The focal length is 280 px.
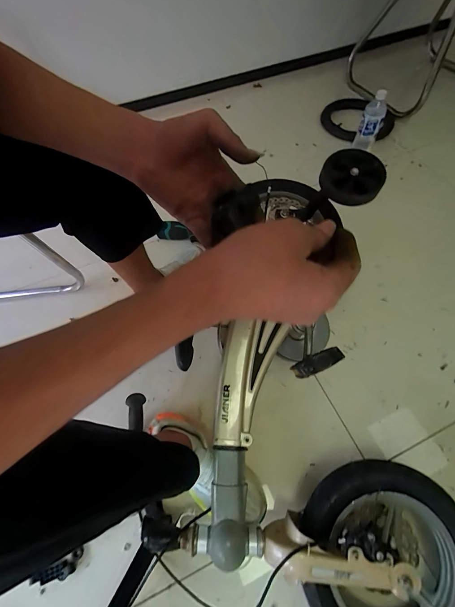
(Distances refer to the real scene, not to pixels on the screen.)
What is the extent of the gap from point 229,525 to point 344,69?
65.86 inches

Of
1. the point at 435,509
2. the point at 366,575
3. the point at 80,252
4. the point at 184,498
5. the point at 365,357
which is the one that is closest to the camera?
the point at 366,575

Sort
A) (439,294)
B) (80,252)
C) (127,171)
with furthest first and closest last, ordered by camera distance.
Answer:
(80,252), (439,294), (127,171)

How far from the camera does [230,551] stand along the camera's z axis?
0.466 metres

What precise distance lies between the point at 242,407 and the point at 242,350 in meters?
0.107

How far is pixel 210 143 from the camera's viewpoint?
244mm

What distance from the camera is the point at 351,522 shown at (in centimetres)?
51.9

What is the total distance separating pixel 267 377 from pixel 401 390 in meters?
0.315

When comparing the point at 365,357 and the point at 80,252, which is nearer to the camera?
the point at 365,357

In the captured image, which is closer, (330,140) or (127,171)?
(127,171)

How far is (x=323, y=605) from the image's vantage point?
450mm

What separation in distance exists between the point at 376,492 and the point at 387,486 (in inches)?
1.07

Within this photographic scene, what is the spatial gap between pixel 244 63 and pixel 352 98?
0.490 meters

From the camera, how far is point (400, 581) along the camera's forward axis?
1.438 ft

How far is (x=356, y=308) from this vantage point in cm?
76.1

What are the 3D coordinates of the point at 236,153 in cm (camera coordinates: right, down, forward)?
(0.8, -13.0, 23.8)

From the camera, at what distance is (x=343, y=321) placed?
2.479 ft

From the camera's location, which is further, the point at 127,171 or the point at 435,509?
the point at 435,509

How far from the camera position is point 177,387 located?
690 millimetres

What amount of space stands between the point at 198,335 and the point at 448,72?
1820mm

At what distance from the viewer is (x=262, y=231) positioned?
0.174 meters

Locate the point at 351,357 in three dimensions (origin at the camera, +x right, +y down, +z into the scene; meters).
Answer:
(0.311, 0.135, 0.703)

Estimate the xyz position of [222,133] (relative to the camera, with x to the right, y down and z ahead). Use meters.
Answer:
(-0.005, -0.148, 0.237)
